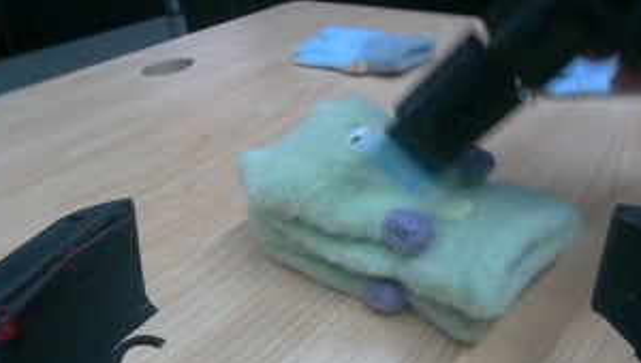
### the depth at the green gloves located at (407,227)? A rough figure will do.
6 inches

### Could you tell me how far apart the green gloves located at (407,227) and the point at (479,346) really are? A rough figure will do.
2 inches

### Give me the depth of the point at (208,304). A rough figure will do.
7 inches

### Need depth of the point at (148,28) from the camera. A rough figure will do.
62 inches

